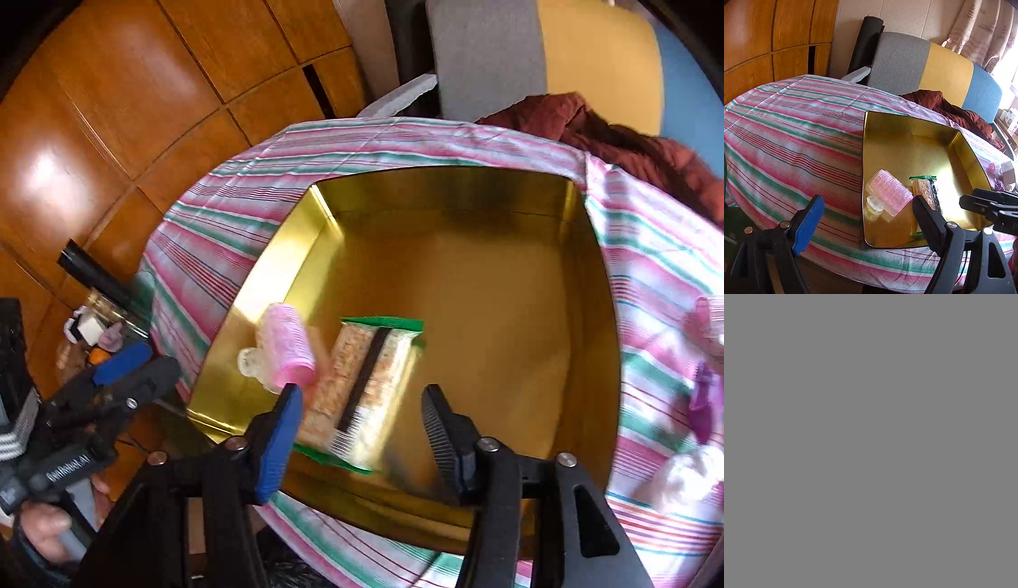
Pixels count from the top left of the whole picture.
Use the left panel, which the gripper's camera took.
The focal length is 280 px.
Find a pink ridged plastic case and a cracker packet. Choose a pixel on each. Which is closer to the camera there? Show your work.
Pink ridged plastic case: at (290, 343), depth ≈ 19.4 cm
Cracker packet: at (362, 388), depth ≈ 16.8 cm
Comparison: 16.8 < 19.4
Answer: cracker packet
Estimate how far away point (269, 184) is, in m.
0.45
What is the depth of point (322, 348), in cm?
22.8
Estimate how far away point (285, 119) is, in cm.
83.5
